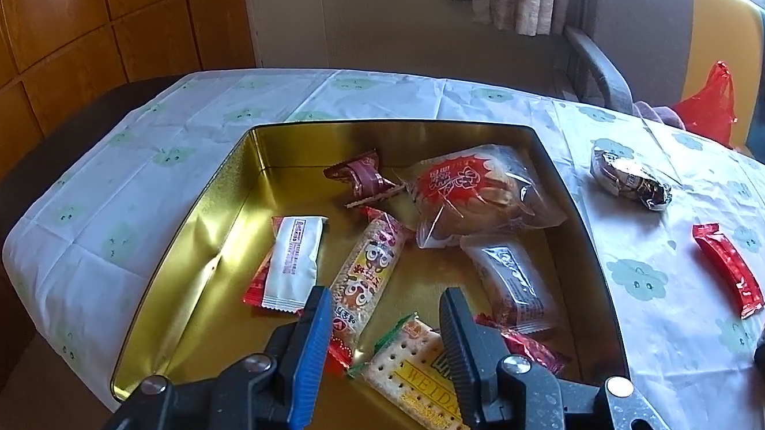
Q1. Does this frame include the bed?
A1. No

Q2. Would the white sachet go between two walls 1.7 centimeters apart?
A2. No

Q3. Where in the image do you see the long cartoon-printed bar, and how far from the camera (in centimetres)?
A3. (368, 274), 22.2 centimeters

